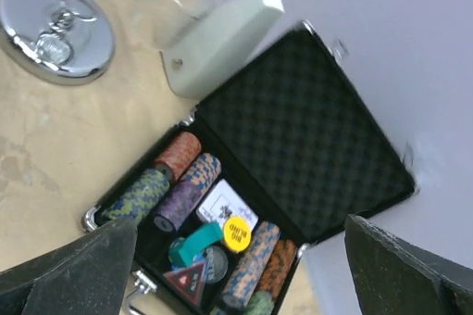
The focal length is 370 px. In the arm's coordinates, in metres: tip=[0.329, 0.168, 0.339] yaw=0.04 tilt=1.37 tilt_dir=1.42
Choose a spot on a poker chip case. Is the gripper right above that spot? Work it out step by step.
Poker chip case: at (302, 149)
Going straight down, the gripper lands at: (26, 294)
Offset right in the picture ~ 0.288 m
Offset up in the picture ~ 0.217 m
Picture right, in the arm's axes = (cos(yaw), sin(yaw)) = (cos(0.04), sin(0.04)) = (0.999, 0.040)
Picture up, in the arm's axes = (-sin(yaw), cos(yaw)) = (-0.040, 0.999)
Move = offset right * picture right + offset up * picture up = 0.288 * (0.999, 0.040) + 0.217 * (-0.040, 0.999) = (0.279, 0.228) m
New position = tip + move = (0.329, 0.168) + (0.279, 0.228) = (0.608, 0.396) m
Distance to move = sqrt(0.279**2 + 0.228**2) = 0.360 m
Lined up (within 0.02 m)? 0.360 >= 0.02, so no
